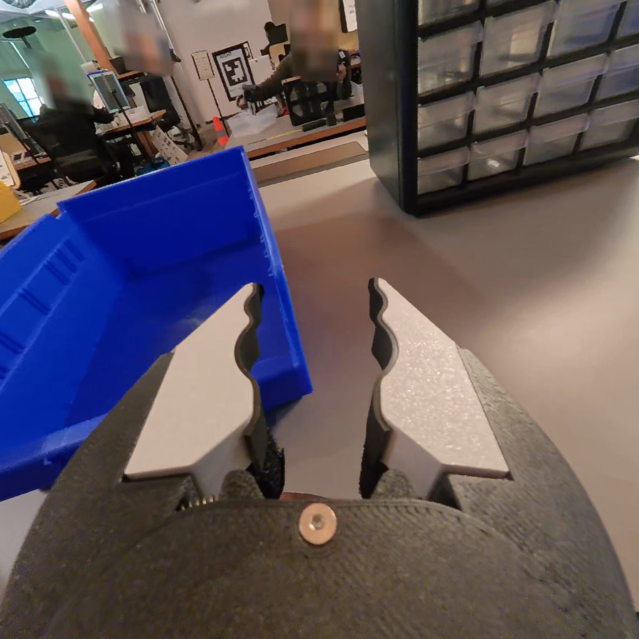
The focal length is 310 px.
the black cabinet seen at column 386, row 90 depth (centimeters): 30
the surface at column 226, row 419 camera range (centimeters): 7
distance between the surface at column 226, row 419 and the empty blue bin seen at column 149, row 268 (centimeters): 39
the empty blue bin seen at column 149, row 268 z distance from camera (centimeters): 39
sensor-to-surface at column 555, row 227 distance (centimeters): 28
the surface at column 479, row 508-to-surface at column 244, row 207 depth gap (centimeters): 32
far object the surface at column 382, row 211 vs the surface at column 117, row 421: surface at column 382, row 211
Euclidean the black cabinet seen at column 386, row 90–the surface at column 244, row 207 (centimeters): 19
